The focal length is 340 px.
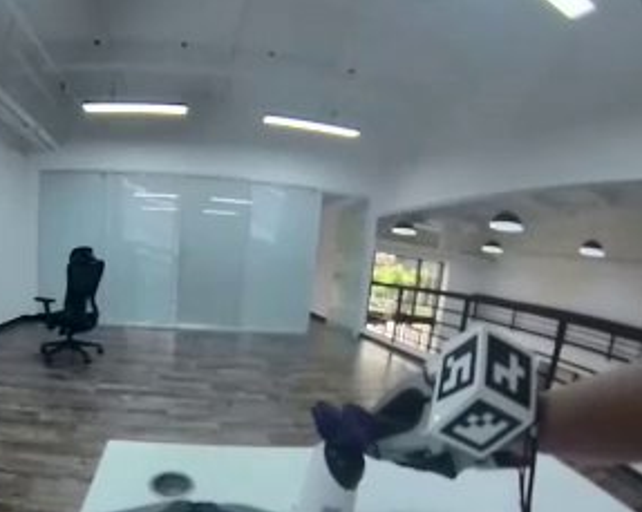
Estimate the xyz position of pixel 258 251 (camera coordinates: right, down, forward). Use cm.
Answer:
(-86.6, -7.8, 488.6)

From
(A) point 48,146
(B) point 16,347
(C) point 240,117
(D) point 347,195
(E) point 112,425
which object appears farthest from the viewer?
(D) point 347,195

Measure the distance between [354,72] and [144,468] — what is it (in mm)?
4816

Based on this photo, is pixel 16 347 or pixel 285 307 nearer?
pixel 16 347

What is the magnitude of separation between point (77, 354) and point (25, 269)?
6.539ft

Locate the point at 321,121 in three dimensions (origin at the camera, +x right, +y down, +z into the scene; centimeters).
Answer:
(5.3, -152.5, 406.0)

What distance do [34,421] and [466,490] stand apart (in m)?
2.154

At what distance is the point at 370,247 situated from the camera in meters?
5.404

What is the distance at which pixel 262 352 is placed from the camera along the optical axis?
3.760m

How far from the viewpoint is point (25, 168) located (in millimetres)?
3452

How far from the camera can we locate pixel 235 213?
4.774 meters

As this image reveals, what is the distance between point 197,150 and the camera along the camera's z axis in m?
4.583

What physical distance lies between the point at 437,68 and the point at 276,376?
151.73 inches

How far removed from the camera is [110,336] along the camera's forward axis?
11.031 ft

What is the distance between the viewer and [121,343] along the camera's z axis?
3.171 meters

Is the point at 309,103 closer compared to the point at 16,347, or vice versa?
the point at 16,347

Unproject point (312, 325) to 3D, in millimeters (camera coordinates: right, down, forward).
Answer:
(-122, 1158, 5853)

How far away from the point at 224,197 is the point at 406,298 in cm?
299.2

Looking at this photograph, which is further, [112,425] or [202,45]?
[202,45]

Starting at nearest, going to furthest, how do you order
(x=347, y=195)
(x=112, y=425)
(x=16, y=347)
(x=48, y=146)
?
1. (x=112, y=425)
2. (x=16, y=347)
3. (x=48, y=146)
4. (x=347, y=195)

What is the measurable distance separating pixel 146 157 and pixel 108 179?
2.005ft

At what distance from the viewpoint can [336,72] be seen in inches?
172.49

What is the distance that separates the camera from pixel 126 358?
275.0 cm
